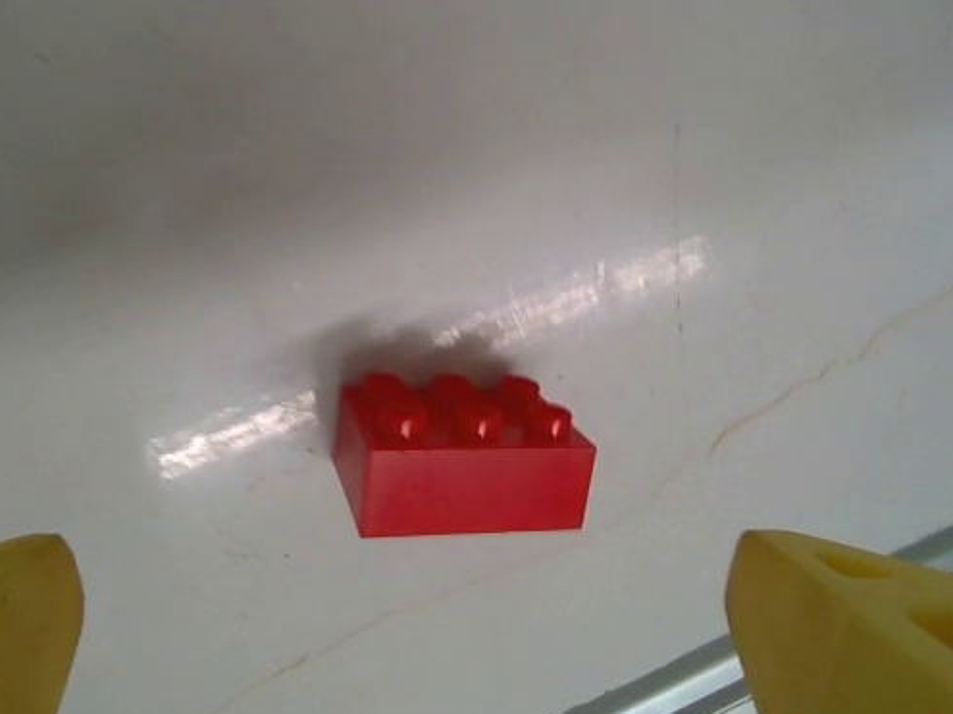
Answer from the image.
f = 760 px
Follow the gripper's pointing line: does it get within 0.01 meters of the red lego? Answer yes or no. no
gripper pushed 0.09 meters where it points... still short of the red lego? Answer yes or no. no
